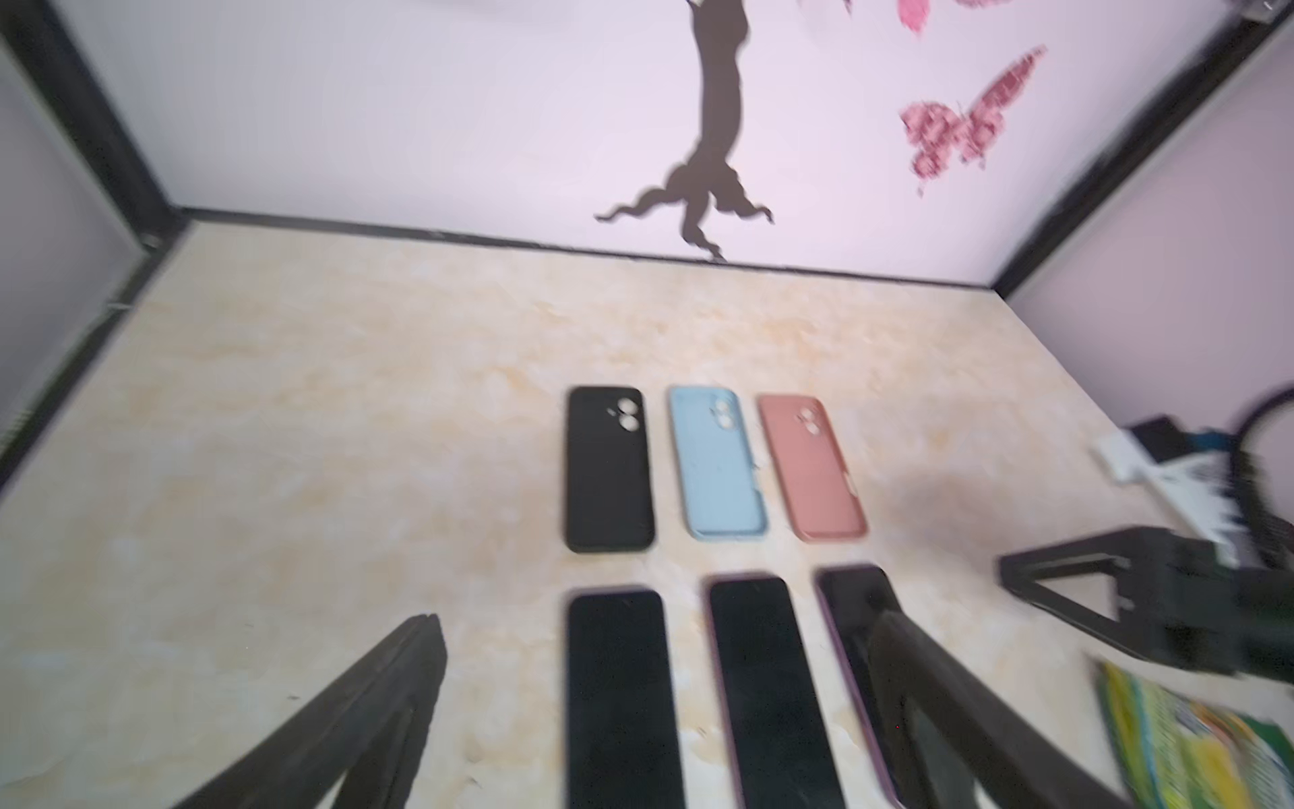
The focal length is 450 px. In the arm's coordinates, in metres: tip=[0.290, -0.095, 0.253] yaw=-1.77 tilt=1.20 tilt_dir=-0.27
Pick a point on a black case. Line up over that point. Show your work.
Black case: at (608, 473)
Spot straight below the gripper: (570, 760)
Gap right in the image ≈ 0.012 m
Gap up in the image ≈ 0.184 m
Image right, in the arm's axes = (cos(yaw), sin(yaw)) = (cos(-1.77), sin(-1.77)) = (-0.198, -0.980)
Image up, in the arm's axes = (-sin(yaw), cos(yaw)) = (0.980, -0.198)
Move = gap right · image right + gap up · image up = 0.012 · (-0.198, -0.980) + 0.184 · (0.980, -0.198) = (0.178, -0.048) m
New position = tip + move = (0.290, -0.095) + (0.178, -0.048) = (0.468, -0.143) m
Length of the move = √(0.178² + (-0.048)²) = 0.184 m
Lined up before the move (within 0.02 m)? 0.184 ≥ 0.02, so no
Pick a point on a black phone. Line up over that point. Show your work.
Black phone: at (856, 591)
Spot straight below the gripper: (570, 760)
Gap right in the image ≈ 0.225 m
Gap up in the image ≈ 0.107 m
Image right, in the arm's axes = (cos(yaw), sin(yaw)) = (cos(-1.77), sin(-1.77)) = (-0.198, -0.980)
Image up, in the arm's axes = (-sin(yaw), cos(yaw)) = (0.980, -0.198)
Move = gap right · image right + gap up · image up = 0.225 · (-0.198, -0.980) + 0.107 · (0.980, -0.198) = (0.060, -0.242) m
New position = tip + move = (0.290, -0.095) + (0.060, -0.242) = (0.350, -0.337) m
Length of the move = √(0.060² + (-0.242)²) = 0.249 m
Lined up before the move (within 0.02 m)? 0.249 ≥ 0.02, so no
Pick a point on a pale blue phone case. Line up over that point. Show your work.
Pale blue phone case: at (716, 467)
Spot straight below the gripper: (570, 760)
Gap right in the image ≈ 0.113 m
Gap up in the image ≈ 0.204 m
Image right, in the arm's axes = (cos(yaw), sin(yaw)) = (cos(-1.77), sin(-1.77)) = (-0.198, -0.980)
Image up, in the arm's axes = (-sin(yaw), cos(yaw)) = (0.980, -0.198)
Move = gap right · image right + gap up · image up = 0.113 · (-0.198, -0.980) + 0.204 · (0.980, -0.198) = (0.178, -0.151) m
New position = tip + move = (0.290, -0.095) + (0.178, -0.151) = (0.468, -0.246) m
Length of the move = √(0.178² + (-0.151)²) = 0.233 m
Lined up before the move (within 0.02 m)? 0.233 ≥ 0.02, so no
